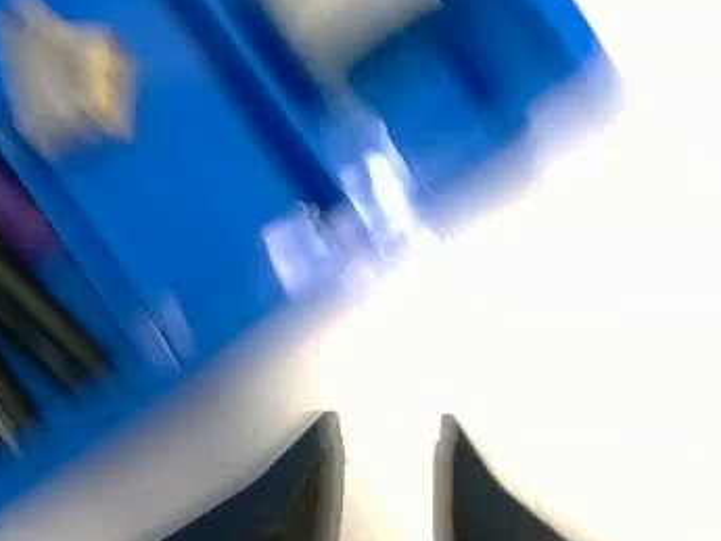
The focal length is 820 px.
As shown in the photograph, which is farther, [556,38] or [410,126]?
[410,126]

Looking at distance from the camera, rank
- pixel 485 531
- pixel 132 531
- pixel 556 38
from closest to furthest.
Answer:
pixel 485 531 < pixel 556 38 < pixel 132 531

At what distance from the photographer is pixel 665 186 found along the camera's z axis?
0.339m

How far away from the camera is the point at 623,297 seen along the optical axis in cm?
33.4

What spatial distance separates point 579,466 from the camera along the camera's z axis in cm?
32.6

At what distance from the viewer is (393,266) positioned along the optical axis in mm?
334

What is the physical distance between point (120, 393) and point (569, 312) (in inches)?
6.99

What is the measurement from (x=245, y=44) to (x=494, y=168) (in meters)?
0.110

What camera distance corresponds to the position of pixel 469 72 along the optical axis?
1.119 feet

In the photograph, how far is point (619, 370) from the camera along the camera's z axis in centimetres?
33.0

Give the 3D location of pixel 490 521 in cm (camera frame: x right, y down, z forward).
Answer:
(1.5, 3.0, 9.4)

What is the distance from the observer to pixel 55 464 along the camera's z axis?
26.9cm

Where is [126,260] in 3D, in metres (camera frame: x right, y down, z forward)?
(-0.091, -0.003, 0.330)

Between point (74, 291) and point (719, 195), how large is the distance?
0.875 feet

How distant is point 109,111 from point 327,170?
0.283ft

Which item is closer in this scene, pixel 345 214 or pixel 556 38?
pixel 556 38

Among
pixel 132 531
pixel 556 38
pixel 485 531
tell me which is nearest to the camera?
pixel 485 531

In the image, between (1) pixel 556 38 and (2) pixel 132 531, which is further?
(2) pixel 132 531

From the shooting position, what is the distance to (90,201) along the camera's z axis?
0.332 meters

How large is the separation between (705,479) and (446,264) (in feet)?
0.462

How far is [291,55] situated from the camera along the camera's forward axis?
313mm

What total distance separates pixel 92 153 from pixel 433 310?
0.485 ft

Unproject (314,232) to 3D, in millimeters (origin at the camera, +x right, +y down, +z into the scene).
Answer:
(-18, -14, 330)
